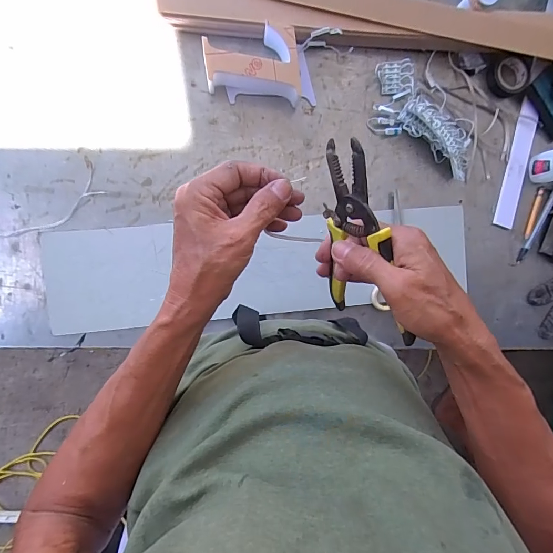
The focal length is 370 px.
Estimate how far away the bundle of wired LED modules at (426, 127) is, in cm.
54.0
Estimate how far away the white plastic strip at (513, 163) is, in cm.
57.9
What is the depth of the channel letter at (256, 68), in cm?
50.3
